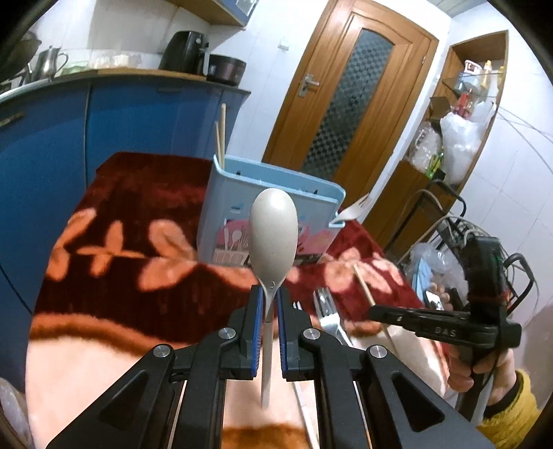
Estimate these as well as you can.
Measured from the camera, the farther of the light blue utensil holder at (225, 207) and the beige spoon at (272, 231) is the light blue utensil holder.
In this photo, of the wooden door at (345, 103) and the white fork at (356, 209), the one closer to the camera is the white fork.
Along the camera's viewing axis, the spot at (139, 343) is 142mm out.
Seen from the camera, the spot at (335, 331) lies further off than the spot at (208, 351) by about 154mm.
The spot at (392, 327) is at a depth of 255mm.
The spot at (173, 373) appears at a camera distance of 61mm.
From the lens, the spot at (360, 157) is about 1388mm away.
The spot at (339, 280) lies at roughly 299mm from the camera.
